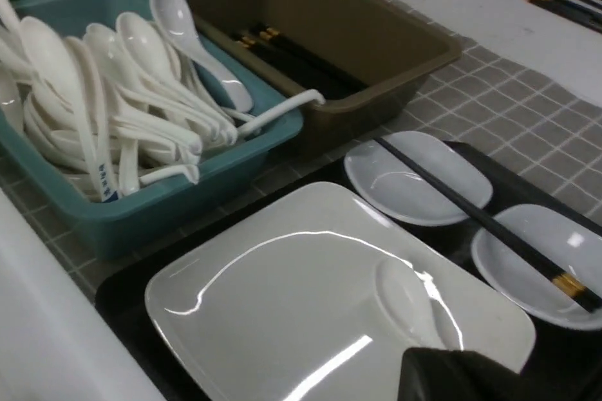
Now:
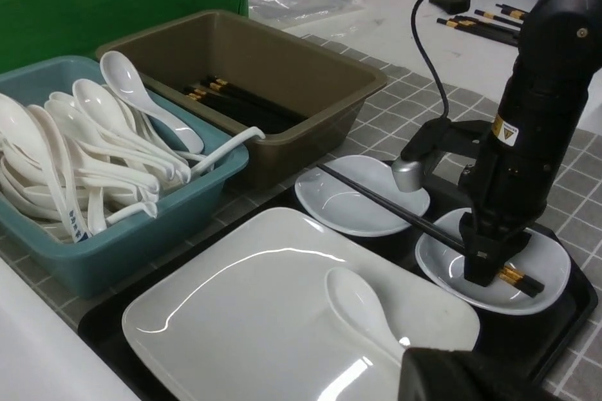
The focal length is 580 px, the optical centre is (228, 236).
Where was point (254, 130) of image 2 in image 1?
[313, 93]
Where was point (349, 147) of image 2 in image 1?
[405, 121]
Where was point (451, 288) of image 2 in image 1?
[507, 292]
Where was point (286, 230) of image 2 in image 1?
[332, 209]
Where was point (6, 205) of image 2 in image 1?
[29, 147]
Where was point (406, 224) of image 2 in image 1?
[464, 215]
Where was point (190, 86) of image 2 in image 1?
[238, 32]
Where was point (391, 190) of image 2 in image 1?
[451, 175]
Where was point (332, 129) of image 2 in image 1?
[389, 99]
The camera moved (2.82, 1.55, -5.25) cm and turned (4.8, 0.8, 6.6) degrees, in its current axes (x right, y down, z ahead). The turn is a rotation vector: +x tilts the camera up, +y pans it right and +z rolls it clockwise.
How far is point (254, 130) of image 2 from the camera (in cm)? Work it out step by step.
Same point in image 1: (313, 93)
Lens distortion: small
Without the rotation = (313, 93) rotated by (-4.8, -0.8, -6.6) degrees = (289, 136)
Parallax in x = 289 - 254 = 35 px
Pixels from centre = 289 - 228 = 61 px
Depth = (focal length * move right - pixels from centre * move ahead) / parallax = (580 * 2.82 - 61 * (-5.25)) / 35 = (1635.6 - (-320.25)) / 35 = 1955.85 / 35 = 55.9 cm
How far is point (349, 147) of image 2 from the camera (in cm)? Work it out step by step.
Same point in image 1: (405, 121)
Lens distortion: small
Without the rotation = (405, 121) rotated by (-4.8, -0.8, -6.6) degrees = (382, 152)
Parallax in x = 382 - 349 = 33 px
Pixels from centre = 382 - 228 = 154 px
Depth = (focal length * move right - pixels from centre * move ahead) / parallax = (580 * 2.82 - 154 * (-5.25)) / 33 = (1635.6 - (-808.5)) / 33 = 2444.1 / 33 = 74.1 cm
